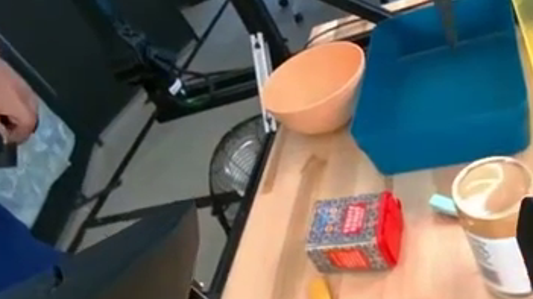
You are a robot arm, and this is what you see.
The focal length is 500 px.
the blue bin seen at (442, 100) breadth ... 20.7 cm
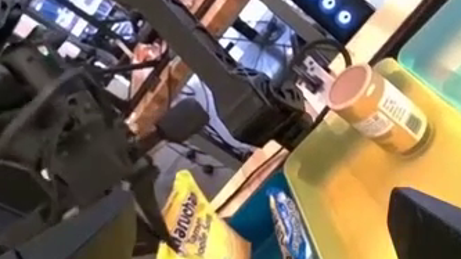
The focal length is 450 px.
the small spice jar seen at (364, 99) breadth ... 5.7 cm
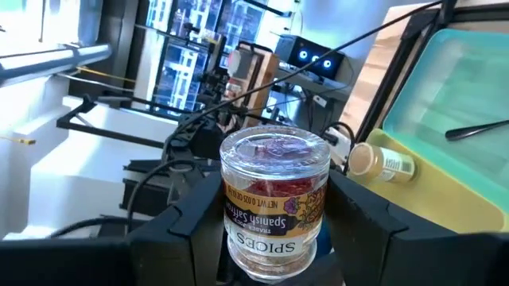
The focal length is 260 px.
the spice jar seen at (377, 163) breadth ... 5.3 cm
